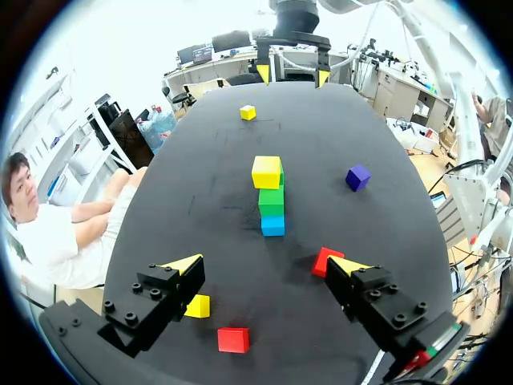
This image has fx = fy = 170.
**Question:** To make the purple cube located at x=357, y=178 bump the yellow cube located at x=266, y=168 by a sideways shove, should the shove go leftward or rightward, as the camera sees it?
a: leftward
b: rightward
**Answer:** a

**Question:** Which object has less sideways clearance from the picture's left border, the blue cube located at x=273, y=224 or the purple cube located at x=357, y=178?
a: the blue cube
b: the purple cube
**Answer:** a

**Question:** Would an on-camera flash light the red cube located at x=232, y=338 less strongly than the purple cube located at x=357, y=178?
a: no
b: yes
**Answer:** a

